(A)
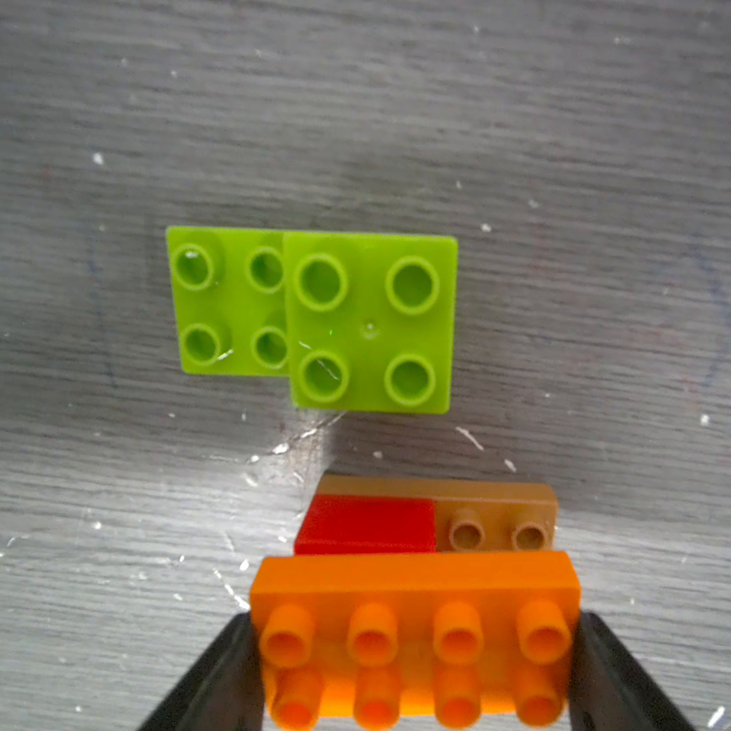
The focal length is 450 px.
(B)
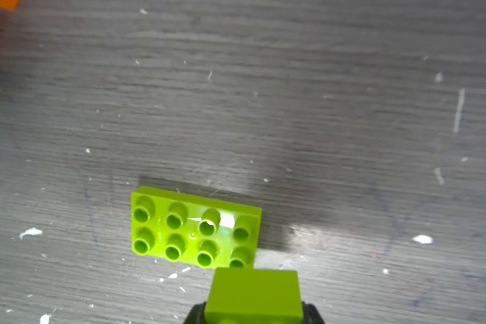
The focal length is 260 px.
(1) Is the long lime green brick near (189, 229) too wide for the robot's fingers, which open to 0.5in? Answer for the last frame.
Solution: Yep.
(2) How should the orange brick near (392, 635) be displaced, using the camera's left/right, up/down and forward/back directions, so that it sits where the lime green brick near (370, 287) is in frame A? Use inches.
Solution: left by 0.1, then up by 2.2, then back by 0.0
